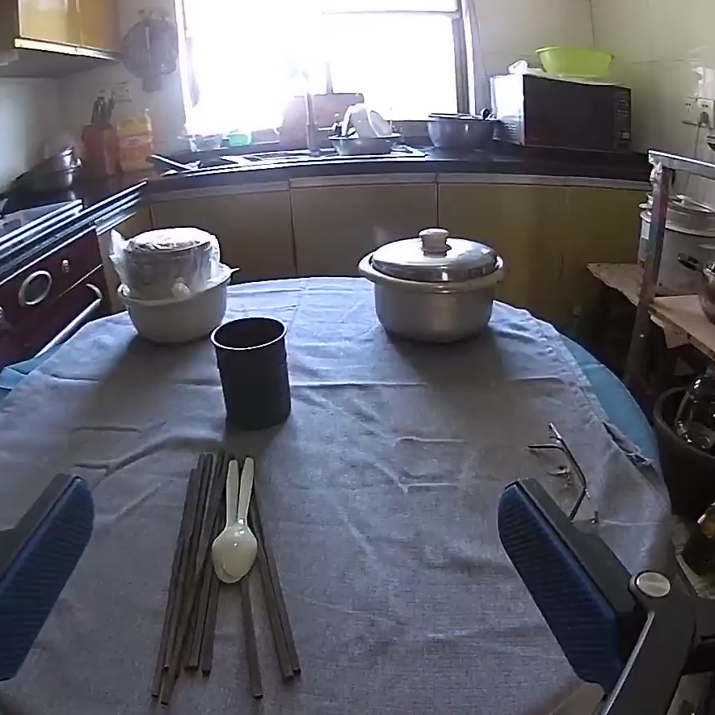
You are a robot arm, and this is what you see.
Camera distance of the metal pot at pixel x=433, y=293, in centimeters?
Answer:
About 63.1 centimeters.
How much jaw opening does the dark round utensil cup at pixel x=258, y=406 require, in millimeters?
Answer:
Somewhere near 71 millimeters.
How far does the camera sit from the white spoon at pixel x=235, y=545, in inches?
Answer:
14.7 inches.
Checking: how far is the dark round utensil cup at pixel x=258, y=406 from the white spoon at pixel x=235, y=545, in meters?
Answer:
They're about 0.185 meters apart.
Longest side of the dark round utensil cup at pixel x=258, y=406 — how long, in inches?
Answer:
Maybe 4.9 inches.
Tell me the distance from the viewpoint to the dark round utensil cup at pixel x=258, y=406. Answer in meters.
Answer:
Maybe 0.533 meters.
